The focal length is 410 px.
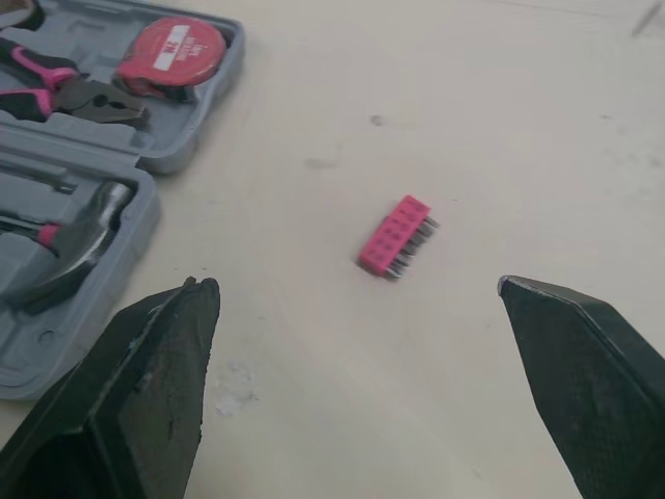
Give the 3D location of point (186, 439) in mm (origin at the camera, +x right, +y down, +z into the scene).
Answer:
(-27, 34, 74)

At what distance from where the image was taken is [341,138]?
0.801 feet

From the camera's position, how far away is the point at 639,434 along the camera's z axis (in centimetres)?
5.7

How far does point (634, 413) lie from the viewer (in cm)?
5.8

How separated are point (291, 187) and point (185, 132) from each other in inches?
2.55

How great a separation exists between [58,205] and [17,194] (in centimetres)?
2.3

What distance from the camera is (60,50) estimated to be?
0.848 ft

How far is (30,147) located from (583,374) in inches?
10.33

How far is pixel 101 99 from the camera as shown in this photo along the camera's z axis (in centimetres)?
23.6

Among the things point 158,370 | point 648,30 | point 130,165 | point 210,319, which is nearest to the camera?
point 158,370

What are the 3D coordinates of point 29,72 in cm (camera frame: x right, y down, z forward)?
(-18.3, -10.8, 24.2)

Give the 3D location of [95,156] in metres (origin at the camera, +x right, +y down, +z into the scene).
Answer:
(-0.126, -0.051, 0.214)

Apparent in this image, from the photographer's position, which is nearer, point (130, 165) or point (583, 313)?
point (583, 313)

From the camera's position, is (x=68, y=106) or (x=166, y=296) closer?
(x=166, y=296)

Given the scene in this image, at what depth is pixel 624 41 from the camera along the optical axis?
11.36 inches

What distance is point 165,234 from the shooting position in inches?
8.35

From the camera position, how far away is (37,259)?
0.636ft

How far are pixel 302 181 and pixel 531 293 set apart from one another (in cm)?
16.3

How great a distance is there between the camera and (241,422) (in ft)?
0.565

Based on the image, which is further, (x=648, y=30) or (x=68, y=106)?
(x=648, y=30)

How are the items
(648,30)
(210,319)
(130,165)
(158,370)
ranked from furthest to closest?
1. (648,30)
2. (130,165)
3. (210,319)
4. (158,370)

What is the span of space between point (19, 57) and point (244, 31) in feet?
0.455

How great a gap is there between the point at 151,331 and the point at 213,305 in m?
0.034
